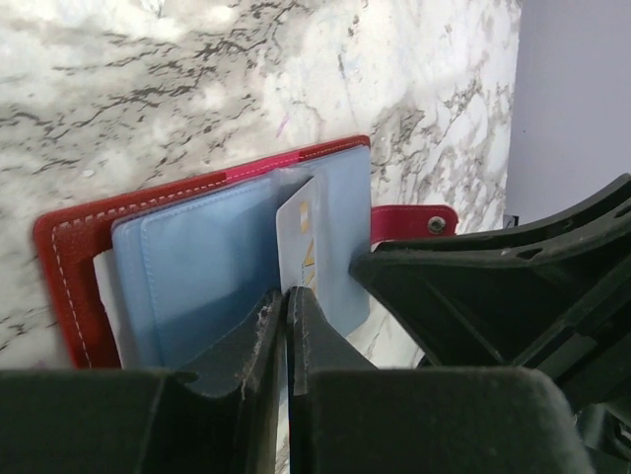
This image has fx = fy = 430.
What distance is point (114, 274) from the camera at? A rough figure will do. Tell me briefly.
4 inches, roughly.
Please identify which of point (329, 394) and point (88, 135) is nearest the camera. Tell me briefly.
Point (329, 394), it seems.
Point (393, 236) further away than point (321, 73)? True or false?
true
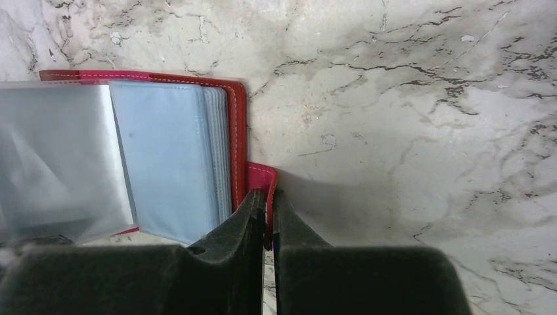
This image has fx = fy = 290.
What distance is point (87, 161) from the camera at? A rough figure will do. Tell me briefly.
6 inches, roughly.
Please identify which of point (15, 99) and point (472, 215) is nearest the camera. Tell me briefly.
Point (472, 215), it seems.
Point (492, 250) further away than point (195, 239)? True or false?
false
